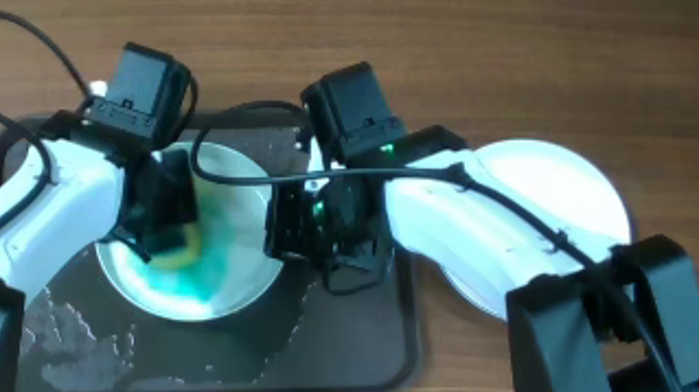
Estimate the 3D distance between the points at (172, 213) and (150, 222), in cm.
2.0
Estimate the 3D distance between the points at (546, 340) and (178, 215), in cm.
42.3
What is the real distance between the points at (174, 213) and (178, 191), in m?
0.019
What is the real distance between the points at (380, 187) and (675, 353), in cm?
23.7
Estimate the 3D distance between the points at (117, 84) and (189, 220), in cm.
15.6
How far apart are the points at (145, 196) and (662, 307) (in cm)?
35.8
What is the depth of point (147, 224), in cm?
86.4
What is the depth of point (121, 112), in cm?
74.2
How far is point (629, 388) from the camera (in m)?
0.522
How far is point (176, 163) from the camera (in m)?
0.862
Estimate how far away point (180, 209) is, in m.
0.861
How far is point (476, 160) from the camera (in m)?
0.654
